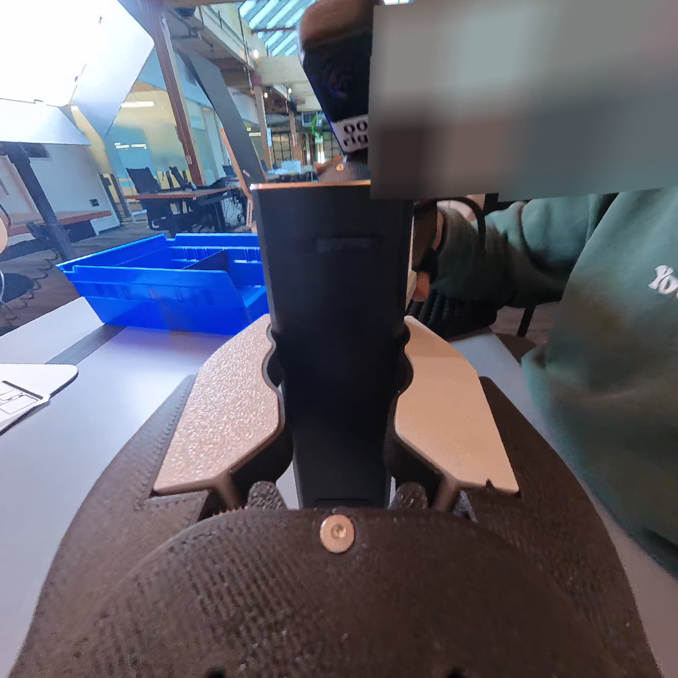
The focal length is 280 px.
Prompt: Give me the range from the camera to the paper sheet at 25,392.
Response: Estimated at 32.3 centimetres.

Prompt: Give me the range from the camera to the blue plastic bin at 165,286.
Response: Estimated at 38.6 centimetres.

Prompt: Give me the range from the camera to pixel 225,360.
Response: Estimated at 9.7 centimetres.

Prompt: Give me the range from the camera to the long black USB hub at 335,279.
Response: Estimated at 9.4 centimetres.

